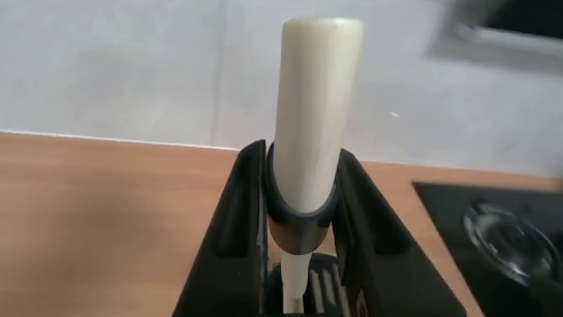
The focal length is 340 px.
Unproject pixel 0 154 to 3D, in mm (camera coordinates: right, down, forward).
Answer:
(-437, -7, 504)

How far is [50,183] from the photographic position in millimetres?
487

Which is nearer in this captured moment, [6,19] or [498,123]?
[6,19]

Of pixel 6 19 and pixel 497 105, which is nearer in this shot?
pixel 6 19

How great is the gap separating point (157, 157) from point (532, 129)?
0.71 metres

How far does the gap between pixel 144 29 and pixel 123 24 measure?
0.03 meters

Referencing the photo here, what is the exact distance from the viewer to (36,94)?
517 mm

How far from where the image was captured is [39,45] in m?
0.47

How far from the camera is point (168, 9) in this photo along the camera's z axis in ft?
1.50

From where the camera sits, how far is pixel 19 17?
0.45 metres

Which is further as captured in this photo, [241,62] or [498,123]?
[498,123]

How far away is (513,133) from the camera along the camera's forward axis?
0.68m

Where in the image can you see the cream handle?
(316,95)

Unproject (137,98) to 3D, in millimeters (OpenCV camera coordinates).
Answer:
(-233, -97, 540)

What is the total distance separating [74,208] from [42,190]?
0.06 metres

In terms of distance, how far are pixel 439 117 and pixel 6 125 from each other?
75.4 cm

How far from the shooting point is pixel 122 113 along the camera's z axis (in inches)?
21.75

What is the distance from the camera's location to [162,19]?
0.47 meters
